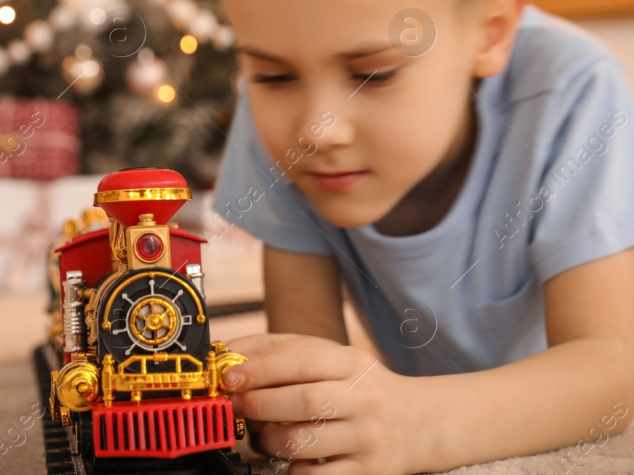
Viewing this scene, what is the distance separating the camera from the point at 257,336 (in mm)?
734

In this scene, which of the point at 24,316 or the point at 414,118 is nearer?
the point at 414,118

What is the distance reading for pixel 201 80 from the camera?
278 cm

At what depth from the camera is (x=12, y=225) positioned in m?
2.67

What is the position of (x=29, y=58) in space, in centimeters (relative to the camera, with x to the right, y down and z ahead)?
(-95, -59, 273)

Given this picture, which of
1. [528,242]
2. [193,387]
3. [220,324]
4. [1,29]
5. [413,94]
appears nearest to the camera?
[193,387]

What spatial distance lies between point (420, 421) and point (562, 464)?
16 centimetres

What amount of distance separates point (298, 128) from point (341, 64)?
0.23 ft

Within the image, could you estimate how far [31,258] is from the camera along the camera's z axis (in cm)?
273

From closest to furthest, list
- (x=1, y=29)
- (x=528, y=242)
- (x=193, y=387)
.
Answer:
(x=193, y=387) < (x=528, y=242) < (x=1, y=29)

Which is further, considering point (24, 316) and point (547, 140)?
point (24, 316)

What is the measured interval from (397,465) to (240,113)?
642 mm

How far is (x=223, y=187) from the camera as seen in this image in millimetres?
1190

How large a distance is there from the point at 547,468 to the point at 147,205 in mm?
404

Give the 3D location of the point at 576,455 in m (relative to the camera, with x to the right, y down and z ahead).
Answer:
(0.23, 0.19, 0.79)

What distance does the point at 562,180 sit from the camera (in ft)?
2.96

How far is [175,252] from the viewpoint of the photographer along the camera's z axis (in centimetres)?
75

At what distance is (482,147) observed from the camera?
3.15ft

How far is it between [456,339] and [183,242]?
42 cm

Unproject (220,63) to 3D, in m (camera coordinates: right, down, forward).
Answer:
(-0.32, -0.58, 2.80)

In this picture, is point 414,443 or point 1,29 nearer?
point 414,443

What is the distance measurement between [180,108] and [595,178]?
204cm

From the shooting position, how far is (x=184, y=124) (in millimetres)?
2753
